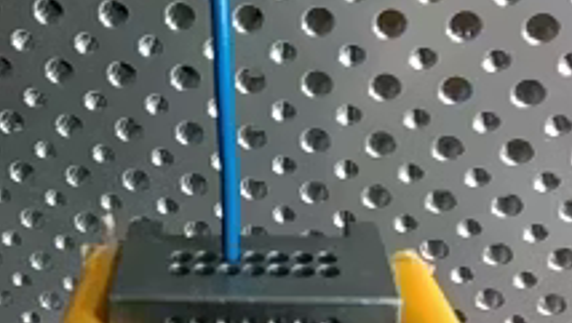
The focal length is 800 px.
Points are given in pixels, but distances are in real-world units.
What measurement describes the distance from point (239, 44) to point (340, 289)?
14.1cm

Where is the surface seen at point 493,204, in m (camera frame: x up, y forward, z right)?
(-0.013, 0.258, 0.065)

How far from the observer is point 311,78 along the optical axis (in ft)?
0.80

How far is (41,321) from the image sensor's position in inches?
12.34

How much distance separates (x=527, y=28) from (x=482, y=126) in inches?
1.31

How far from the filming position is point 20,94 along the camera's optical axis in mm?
255

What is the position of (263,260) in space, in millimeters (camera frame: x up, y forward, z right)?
(-14, 112, -3)

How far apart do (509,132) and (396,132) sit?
0.107ft

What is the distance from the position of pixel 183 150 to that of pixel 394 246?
0.08 m

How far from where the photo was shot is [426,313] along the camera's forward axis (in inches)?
4.33

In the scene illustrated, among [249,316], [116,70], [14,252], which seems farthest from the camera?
[14,252]

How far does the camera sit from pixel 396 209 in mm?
264

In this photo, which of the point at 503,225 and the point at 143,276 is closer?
the point at 143,276

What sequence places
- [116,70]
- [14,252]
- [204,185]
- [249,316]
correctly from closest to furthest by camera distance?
[249,316] → [116,70] → [204,185] → [14,252]

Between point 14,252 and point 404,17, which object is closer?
point 404,17

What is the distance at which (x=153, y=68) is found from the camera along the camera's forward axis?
0.24 metres

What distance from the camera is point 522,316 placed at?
283 millimetres

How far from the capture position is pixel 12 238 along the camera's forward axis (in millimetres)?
293

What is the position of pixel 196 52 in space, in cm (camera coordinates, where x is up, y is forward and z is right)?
(3.3, 23.9, -2.7)

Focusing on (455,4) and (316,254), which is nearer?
(316,254)

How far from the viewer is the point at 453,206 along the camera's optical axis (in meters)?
0.26

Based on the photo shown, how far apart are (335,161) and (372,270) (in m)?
0.15

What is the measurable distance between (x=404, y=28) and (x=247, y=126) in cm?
5.9
